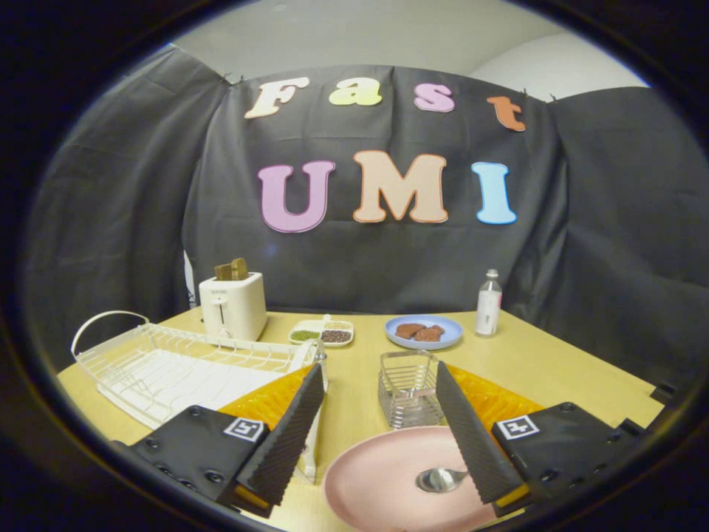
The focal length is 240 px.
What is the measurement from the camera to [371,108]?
0.868m

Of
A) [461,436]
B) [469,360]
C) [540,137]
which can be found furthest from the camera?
[540,137]

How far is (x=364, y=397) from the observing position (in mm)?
345

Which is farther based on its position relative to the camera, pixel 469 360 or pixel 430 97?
pixel 430 97

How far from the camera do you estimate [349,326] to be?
2.187 ft

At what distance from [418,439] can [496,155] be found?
4.115 ft

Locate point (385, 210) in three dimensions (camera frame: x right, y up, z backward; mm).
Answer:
(116, 248, -919)

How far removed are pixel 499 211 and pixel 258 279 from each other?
996 millimetres

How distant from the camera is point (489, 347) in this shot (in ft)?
1.687

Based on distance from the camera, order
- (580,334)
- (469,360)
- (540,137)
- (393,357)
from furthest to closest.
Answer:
1. (540,137)
2. (580,334)
3. (469,360)
4. (393,357)

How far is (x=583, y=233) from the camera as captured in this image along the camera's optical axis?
75.9cm

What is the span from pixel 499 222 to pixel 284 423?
111.0cm

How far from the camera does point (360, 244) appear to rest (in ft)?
3.033

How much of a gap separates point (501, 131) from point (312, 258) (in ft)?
3.877

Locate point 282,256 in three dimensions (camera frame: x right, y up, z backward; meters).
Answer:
(-0.283, 0.046, -0.920)

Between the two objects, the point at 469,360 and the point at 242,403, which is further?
the point at 469,360

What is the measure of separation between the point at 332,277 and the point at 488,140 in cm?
104.3

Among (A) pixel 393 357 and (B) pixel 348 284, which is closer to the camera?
(A) pixel 393 357

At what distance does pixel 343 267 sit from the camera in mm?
932

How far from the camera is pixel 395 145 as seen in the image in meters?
0.907

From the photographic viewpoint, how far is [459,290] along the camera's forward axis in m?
0.912

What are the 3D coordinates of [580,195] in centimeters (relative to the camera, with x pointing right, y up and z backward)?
(111.7, 43.9, -76.3)

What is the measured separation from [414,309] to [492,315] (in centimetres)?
38.9
